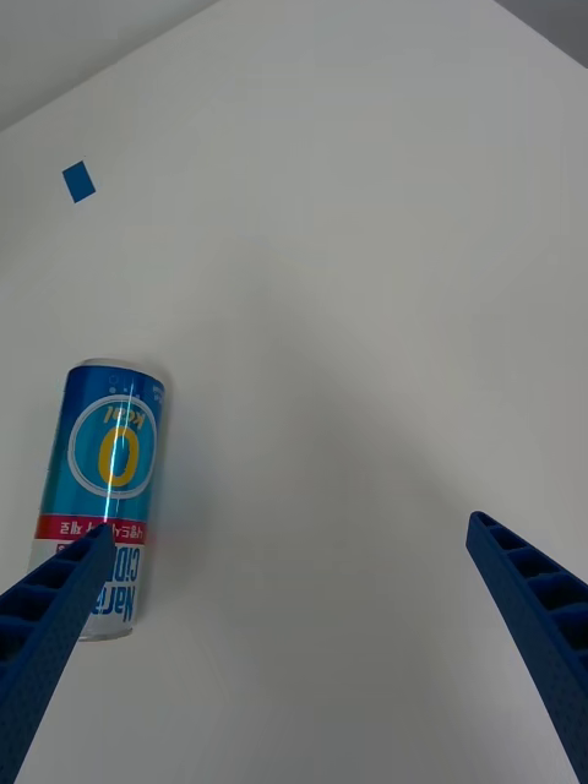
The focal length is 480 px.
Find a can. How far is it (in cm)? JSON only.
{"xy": [104, 447], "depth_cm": 23.6}
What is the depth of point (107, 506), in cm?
22.9
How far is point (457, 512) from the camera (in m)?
0.240
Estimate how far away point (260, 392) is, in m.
0.282
